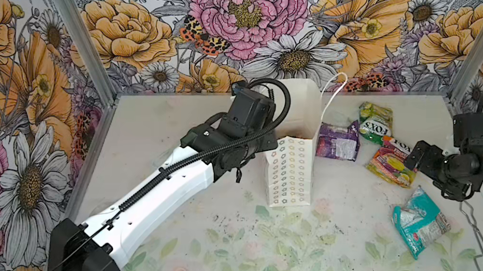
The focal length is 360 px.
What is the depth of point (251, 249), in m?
0.904
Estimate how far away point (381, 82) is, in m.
1.253
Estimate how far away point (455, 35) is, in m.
1.102
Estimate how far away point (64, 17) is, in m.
1.000
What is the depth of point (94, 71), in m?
1.160
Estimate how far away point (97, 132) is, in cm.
120.3
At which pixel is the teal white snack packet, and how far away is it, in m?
(420, 222), 0.892 m
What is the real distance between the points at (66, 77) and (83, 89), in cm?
9.9
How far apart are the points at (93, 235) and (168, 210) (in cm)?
9.7
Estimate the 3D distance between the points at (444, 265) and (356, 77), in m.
0.629
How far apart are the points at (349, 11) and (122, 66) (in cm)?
73.3
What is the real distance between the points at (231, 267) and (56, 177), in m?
0.530
